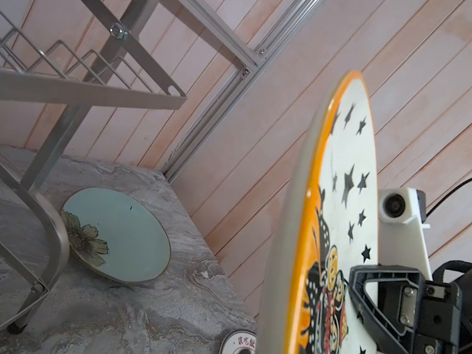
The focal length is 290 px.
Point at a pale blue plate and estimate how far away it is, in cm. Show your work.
Position in the image: (119, 236)
Edges: (73, 194), (156, 277)
Size in pixels = sqrt((156 - 73)**2 + (277 - 194)**2) = 117 px
Real size ~ 19.3 cm
Depth = focal length * real size / size in pixels = 290 * 19.3 / 117 = 47.8 cm
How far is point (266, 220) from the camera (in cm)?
71.2
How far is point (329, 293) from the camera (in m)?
0.15
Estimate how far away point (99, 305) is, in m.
0.41
